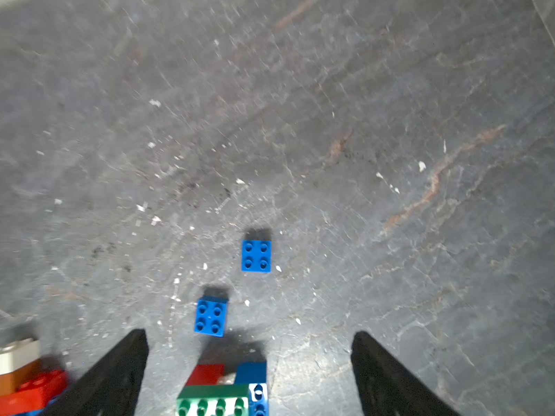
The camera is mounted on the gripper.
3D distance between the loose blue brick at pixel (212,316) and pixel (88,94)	12 inches
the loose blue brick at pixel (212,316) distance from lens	9 inches
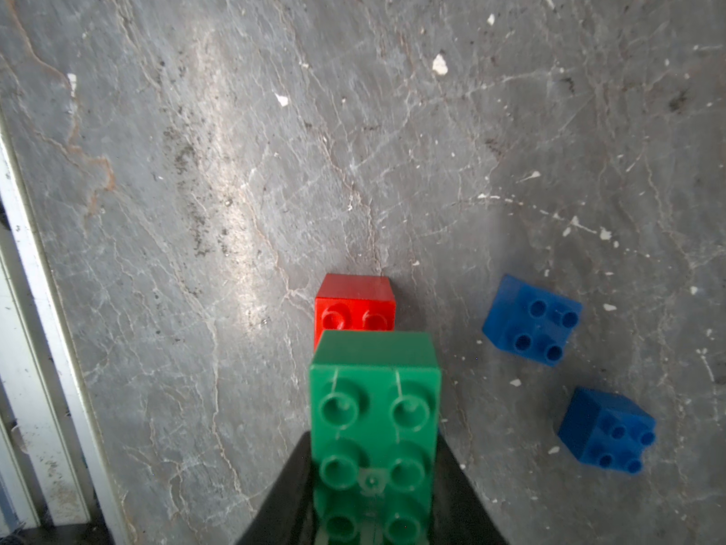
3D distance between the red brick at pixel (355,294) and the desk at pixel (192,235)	3 inches
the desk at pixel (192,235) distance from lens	6 inches
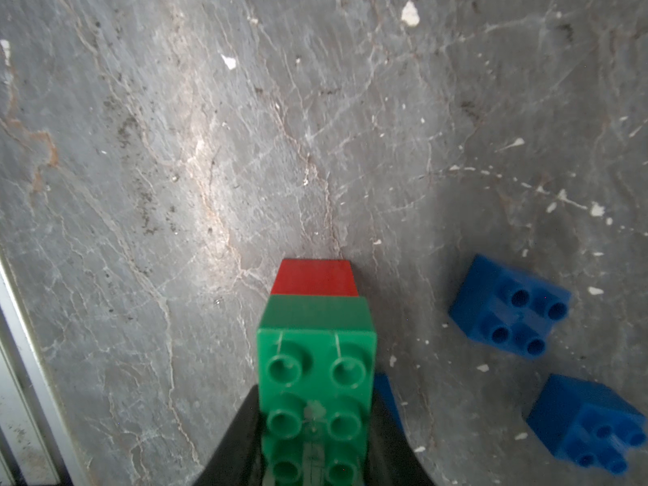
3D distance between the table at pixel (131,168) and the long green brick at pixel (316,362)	4 inches
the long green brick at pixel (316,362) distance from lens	3 inches
